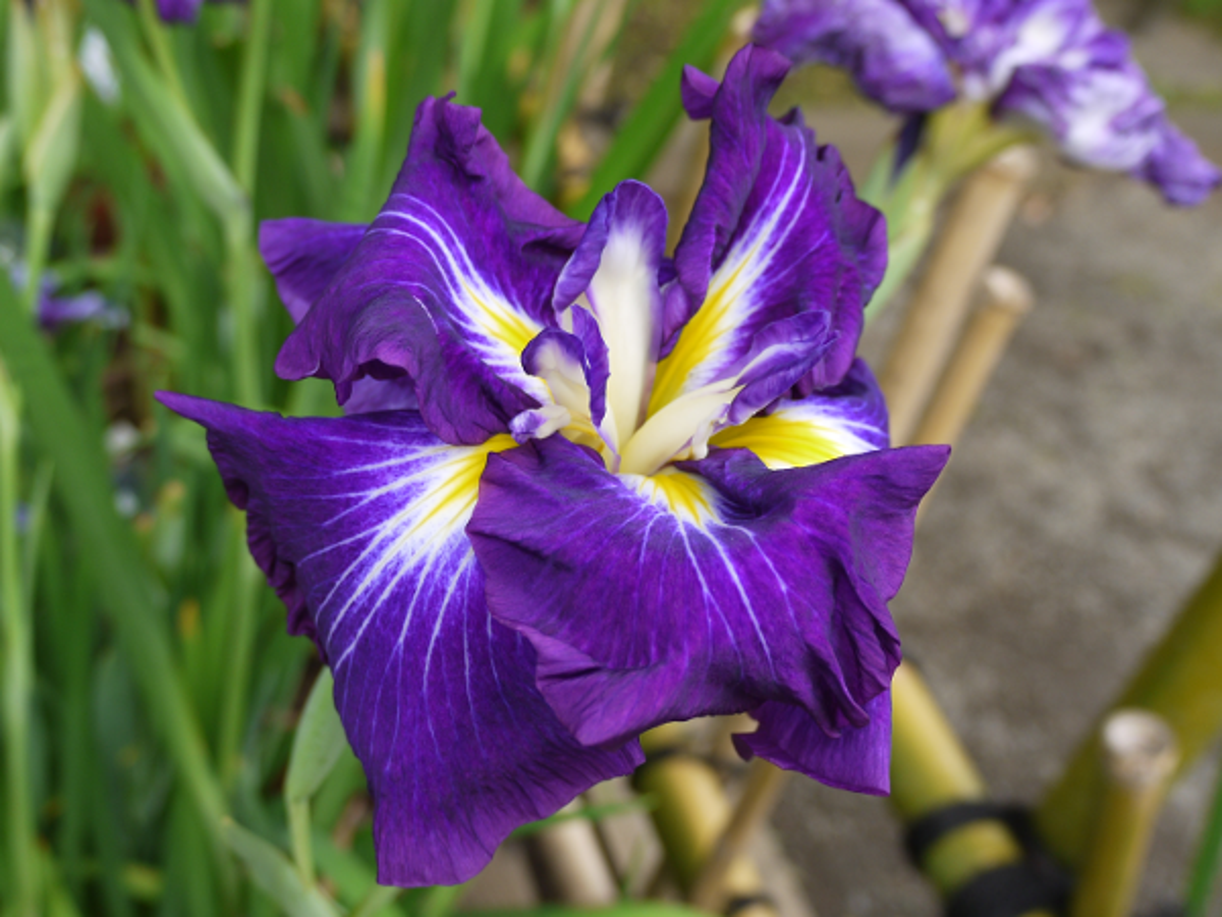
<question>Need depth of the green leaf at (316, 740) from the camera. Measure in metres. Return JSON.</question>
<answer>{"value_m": 0.255}</answer>
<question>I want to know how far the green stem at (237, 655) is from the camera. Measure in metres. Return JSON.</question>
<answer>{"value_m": 0.346}</answer>
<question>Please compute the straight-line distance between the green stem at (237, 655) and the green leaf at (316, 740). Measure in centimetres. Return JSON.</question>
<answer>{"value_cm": 9.9}</answer>
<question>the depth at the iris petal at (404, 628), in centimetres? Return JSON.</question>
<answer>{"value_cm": 23.2}</answer>
